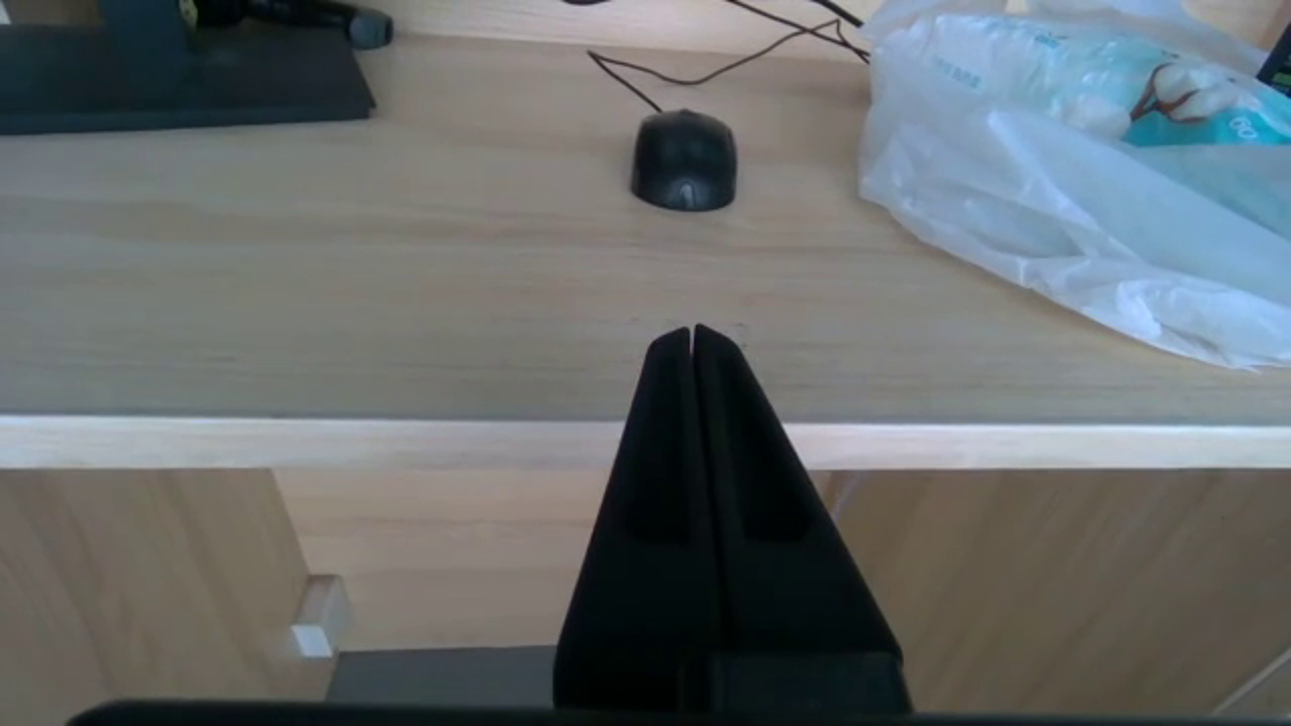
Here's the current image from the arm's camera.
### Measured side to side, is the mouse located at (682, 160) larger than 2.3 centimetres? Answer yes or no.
yes

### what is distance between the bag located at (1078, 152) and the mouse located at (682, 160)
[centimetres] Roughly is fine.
16 centimetres

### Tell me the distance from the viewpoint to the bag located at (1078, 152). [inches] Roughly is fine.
10 inches

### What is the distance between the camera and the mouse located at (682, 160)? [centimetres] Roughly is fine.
32 centimetres

